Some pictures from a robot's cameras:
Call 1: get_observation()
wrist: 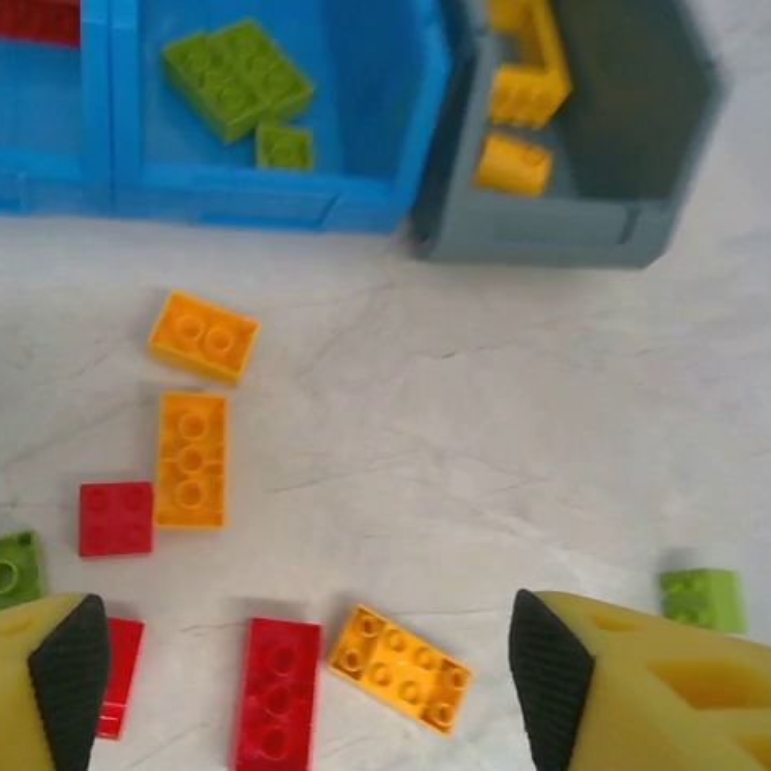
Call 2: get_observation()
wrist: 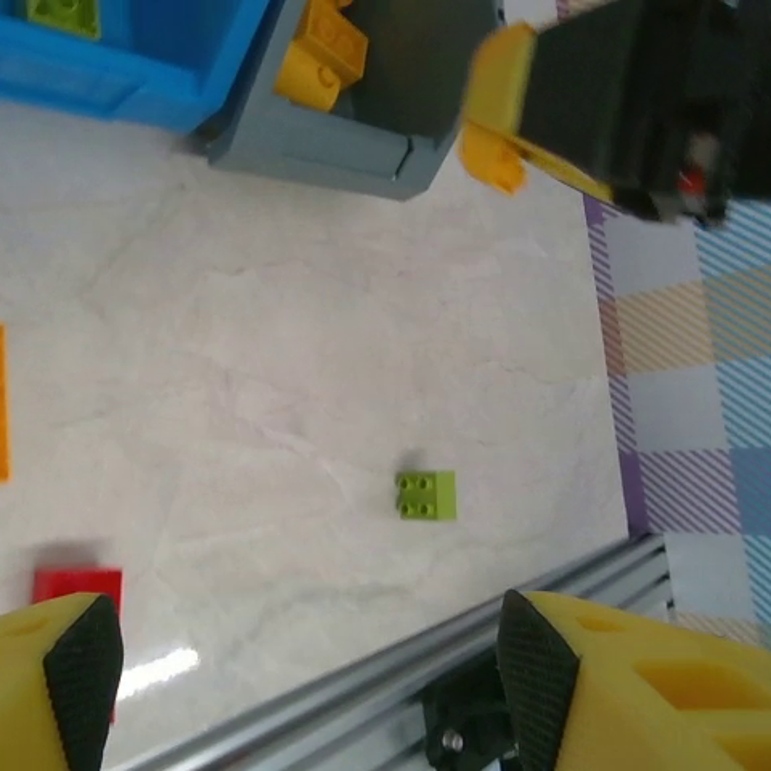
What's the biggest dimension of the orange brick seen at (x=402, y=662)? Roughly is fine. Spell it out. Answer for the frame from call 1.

sixty-four millimetres

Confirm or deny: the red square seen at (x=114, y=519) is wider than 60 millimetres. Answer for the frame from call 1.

no

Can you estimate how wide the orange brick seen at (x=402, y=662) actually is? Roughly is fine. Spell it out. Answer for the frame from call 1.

thirty-two millimetres

